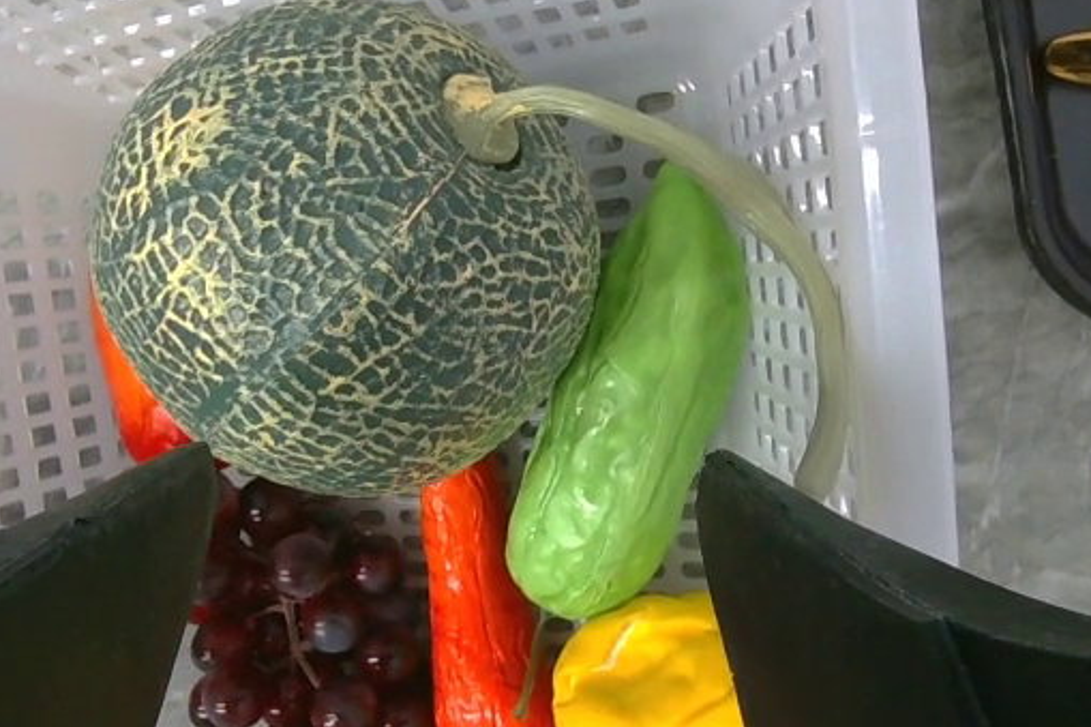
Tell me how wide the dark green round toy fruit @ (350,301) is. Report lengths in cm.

about 10.7 cm

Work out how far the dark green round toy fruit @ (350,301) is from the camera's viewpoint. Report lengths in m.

about 0.157 m

